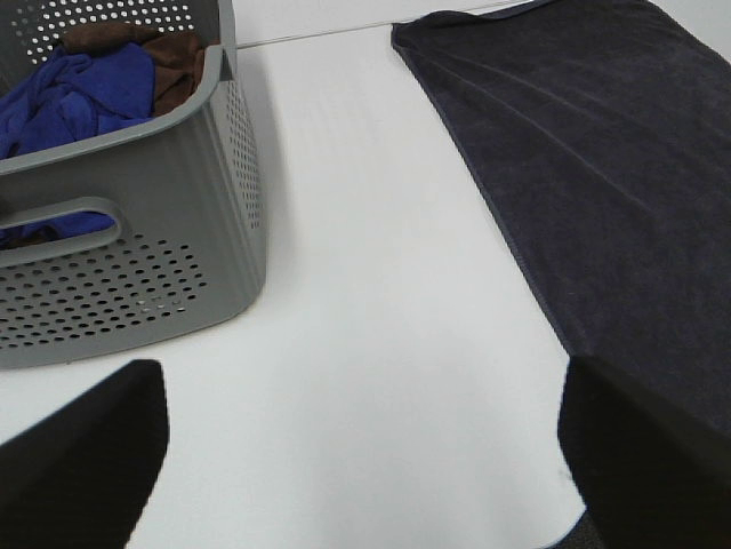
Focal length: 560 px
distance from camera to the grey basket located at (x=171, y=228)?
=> 0.334 metres.
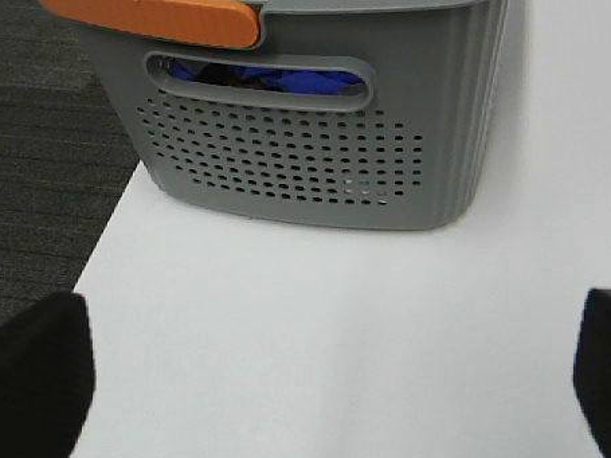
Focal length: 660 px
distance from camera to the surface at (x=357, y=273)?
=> 0.428 metres.
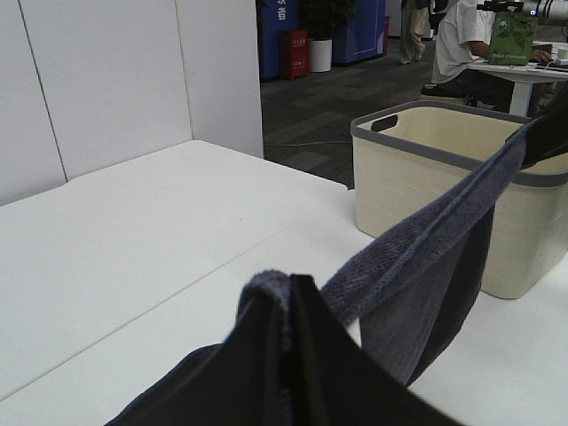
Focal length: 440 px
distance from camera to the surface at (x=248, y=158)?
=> 1.249 metres.
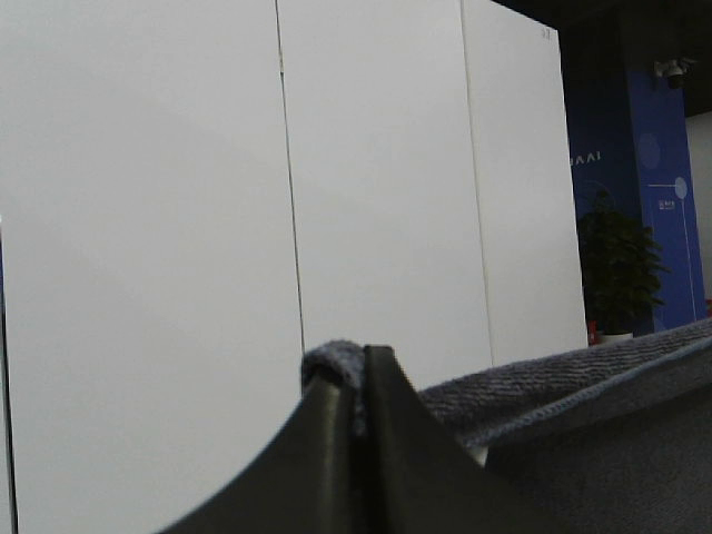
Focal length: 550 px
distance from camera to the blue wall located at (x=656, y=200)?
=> 6.106 metres.
